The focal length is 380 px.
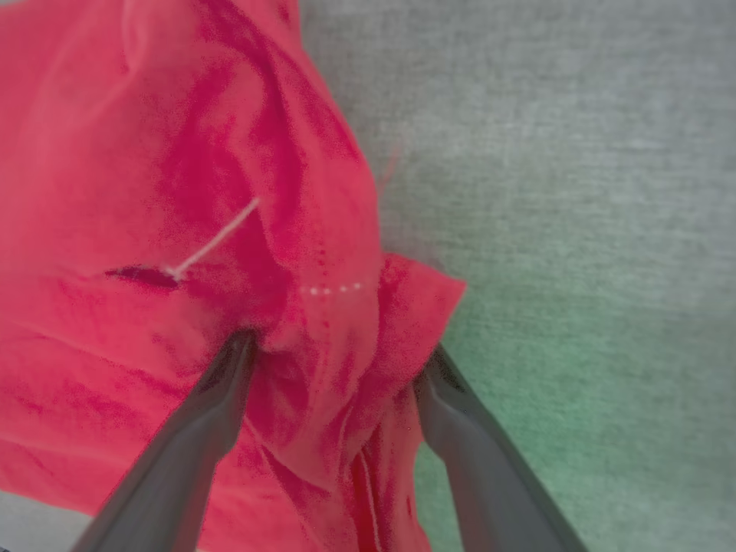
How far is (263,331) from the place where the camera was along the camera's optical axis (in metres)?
0.099

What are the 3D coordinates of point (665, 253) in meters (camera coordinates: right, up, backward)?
(0.064, 0.005, -0.087)

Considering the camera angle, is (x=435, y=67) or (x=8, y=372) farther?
(x=8, y=372)

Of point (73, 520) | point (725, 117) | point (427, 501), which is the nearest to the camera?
point (725, 117)

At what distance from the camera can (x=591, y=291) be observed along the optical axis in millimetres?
91

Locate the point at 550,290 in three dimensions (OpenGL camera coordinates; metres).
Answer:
(0.042, -0.003, -0.093)

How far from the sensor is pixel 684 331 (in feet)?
0.294

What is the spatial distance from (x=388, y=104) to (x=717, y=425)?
0.107 meters

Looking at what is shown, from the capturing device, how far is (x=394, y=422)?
10.0 cm

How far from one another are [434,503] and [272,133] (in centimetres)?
10.9

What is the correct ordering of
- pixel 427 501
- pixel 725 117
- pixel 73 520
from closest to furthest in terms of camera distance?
1. pixel 725 117
2. pixel 427 501
3. pixel 73 520

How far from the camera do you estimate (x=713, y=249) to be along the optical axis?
0.086 meters

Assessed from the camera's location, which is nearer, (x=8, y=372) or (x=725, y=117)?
(x=725, y=117)

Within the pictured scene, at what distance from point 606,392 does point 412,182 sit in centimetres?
6.8

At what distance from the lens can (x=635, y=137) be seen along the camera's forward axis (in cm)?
8.5

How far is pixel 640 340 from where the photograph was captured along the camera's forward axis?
0.301 ft

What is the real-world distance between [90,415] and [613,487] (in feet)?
0.533

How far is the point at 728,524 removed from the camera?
9.7 centimetres

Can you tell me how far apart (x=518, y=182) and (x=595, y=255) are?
2.3 cm

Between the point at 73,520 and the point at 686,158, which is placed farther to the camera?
the point at 73,520

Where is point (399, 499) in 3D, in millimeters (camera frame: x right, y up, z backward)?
(9, -63, -107)

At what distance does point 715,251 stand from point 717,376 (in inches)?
1.12

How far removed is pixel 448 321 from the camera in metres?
0.097
